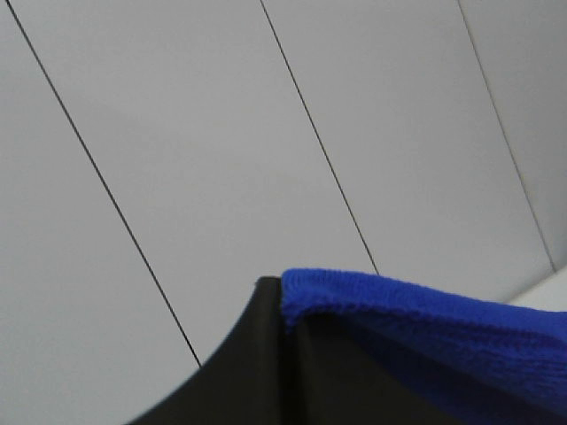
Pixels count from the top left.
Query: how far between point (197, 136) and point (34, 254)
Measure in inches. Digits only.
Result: 12.2
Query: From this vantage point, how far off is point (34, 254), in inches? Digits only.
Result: 26.6
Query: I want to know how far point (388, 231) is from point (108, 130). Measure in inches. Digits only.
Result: 22.0
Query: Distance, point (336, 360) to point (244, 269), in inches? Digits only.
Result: 28.5
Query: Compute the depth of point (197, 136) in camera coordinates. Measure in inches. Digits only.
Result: 29.5
